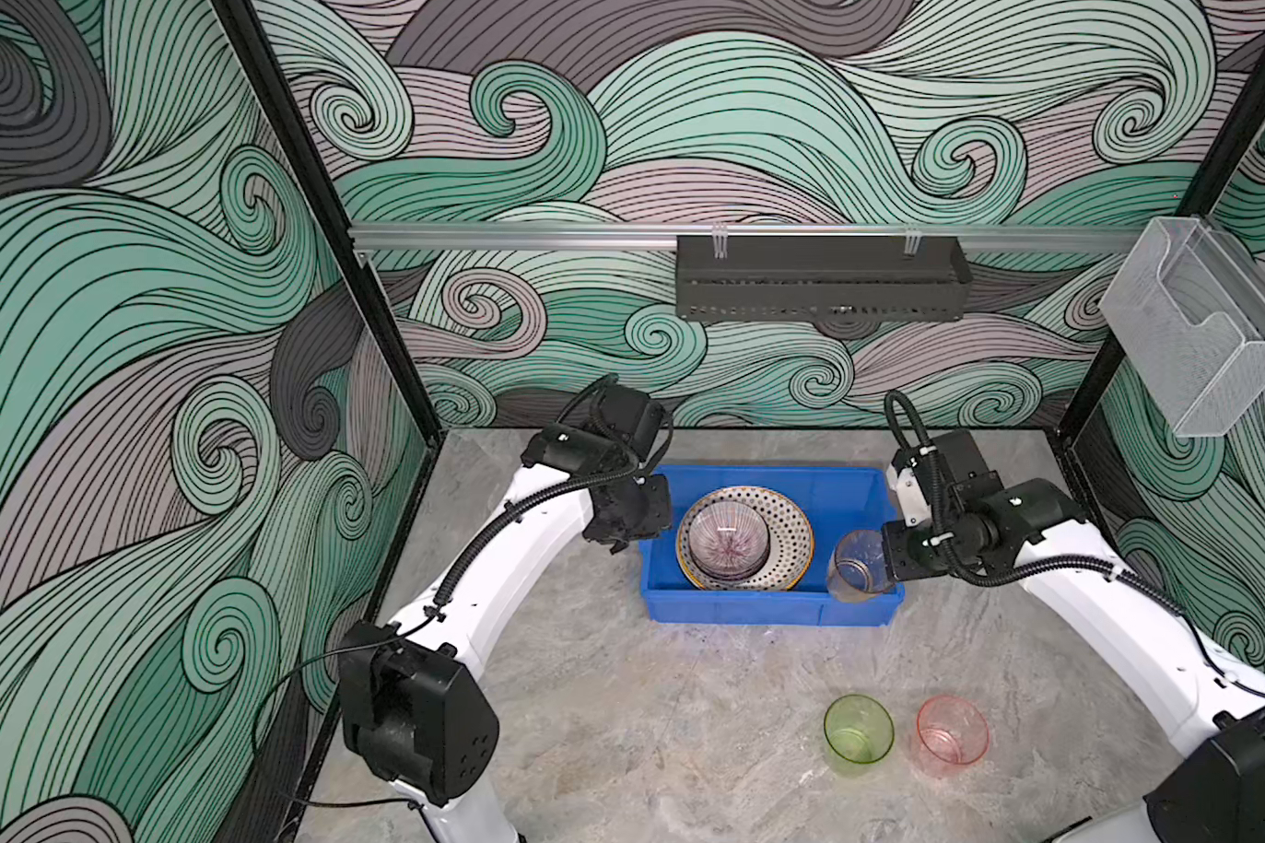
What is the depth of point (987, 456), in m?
1.20
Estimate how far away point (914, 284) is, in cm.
96.8
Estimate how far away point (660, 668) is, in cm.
94.2
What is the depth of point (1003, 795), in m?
0.83
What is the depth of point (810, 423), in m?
1.27
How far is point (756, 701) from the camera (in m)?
0.91
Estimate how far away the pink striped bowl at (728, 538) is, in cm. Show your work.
Real size ≈ 11.3 cm
Edges: (700, 511), (755, 566)
Size in the image = √((755 - 700)² + (566 - 511)²) = 78 px
Focal length ≈ 670 px
Distance from the camera = focal length × real size / size in the image = 670 × 11.3 / 78 = 97.1 cm
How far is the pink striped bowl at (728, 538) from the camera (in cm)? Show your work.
Real size ≈ 11.3 cm
Edges: (700, 566), (755, 511)
Size in the image = √((755 - 700)² + (566 - 511)²) = 78 px
Distance from the camera = focal length × real size / size in the image = 670 × 11.3 / 78 = 97.1 cm
